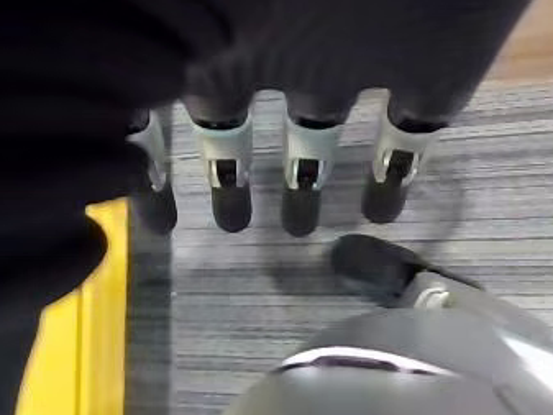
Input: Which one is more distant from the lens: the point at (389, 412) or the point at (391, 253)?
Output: The point at (391, 253)
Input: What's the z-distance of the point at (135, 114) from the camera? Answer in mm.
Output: Approximately 71 mm
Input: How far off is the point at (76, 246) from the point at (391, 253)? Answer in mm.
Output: Approximately 538 mm
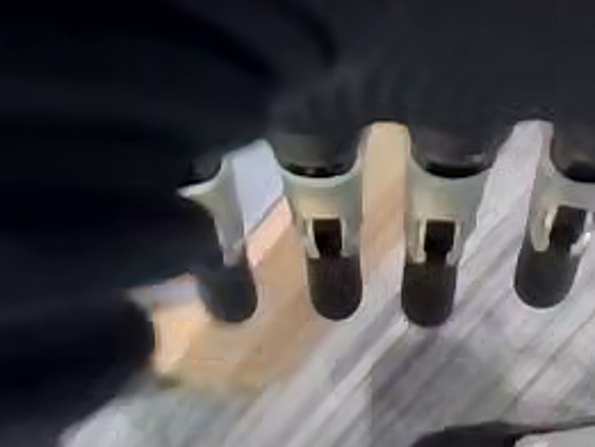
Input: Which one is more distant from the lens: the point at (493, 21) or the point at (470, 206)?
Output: The point at (470, 206)
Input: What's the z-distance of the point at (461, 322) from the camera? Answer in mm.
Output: Approximately 600 mm
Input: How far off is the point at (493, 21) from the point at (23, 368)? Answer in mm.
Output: Approximately 58 mm
